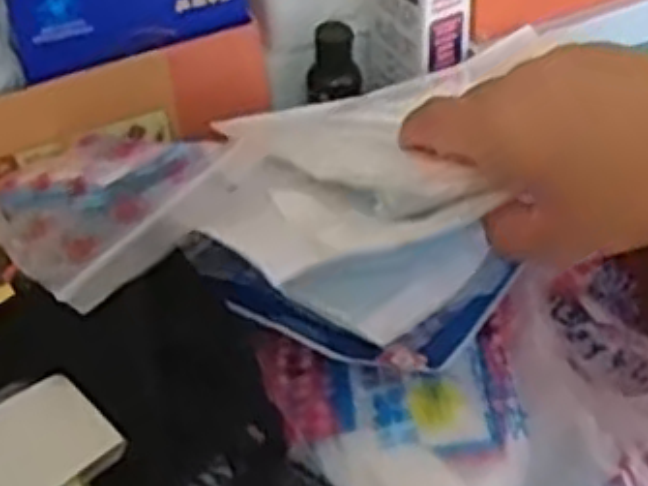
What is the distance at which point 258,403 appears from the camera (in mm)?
423

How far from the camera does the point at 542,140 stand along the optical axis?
39.2 cm

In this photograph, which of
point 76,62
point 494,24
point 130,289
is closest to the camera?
point 130,289

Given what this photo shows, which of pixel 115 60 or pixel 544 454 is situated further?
pixel 115 60

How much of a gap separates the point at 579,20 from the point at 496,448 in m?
0.28

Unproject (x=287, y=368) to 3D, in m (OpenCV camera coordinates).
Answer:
(-0.015, 0.053, 0.475)

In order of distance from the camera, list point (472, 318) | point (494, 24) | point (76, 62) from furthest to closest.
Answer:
point (494, 24), point (76, 62), point (472, 318)

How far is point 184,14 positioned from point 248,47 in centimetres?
3.8

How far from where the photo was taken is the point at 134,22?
0.53 metres

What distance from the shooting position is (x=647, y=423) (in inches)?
17.64

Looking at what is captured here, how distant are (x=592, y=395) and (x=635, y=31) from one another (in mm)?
271

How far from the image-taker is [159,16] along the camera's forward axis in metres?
0.53

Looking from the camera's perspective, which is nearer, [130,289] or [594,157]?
[594,157]

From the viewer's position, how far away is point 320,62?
59.9 cm

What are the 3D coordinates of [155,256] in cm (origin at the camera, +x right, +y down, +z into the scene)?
(-6.3, 0.5, 42.9)

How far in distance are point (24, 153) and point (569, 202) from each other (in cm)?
26.3

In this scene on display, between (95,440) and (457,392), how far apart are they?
0.464ft

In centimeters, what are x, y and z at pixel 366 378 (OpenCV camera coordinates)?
(1.7, 5.5, 45.8)

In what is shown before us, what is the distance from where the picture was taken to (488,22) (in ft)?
1.95

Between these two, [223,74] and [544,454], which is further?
[223,74]

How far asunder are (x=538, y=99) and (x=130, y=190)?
0.16m

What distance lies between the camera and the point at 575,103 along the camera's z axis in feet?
1.27

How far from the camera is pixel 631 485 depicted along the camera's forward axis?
0.43 meters
